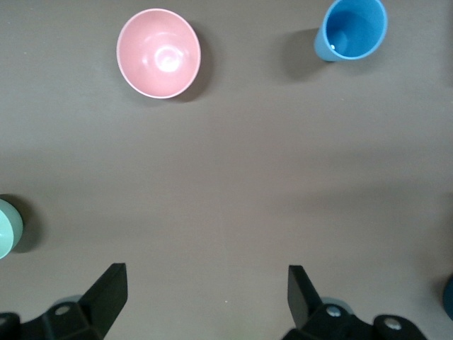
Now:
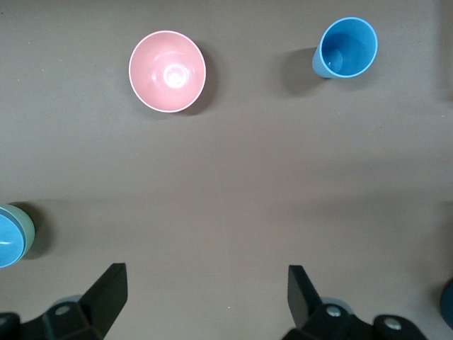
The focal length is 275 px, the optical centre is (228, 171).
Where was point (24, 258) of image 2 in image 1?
[13, 252]
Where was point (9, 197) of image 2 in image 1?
out of view
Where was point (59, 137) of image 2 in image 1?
[46, 126]
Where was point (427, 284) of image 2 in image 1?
[431, 277]
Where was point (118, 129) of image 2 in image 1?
[108, 116]
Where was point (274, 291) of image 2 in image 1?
[273, 285]
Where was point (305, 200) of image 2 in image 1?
[305, 192]
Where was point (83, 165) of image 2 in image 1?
[71, 155]
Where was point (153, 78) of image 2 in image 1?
[144, 61]
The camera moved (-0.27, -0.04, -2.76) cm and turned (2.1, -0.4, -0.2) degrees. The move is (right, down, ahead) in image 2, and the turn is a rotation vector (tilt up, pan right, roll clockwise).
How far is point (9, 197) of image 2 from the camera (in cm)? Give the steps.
Match in image 1: out of view, so can't triangulate
Estimated depth ≈ 59.9 cm
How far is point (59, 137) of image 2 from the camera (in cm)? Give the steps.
Match in image 1: (46, 126)
Lens distortion: small
With the camera's turn undone = (46, 126) rotated by (-2.1, 0.4, 0.2) degrees = (50, 136)
Shift in x = 50 - 59 = -9 px, too small to triangulate
Estimated depth ≈ 56.6 cm
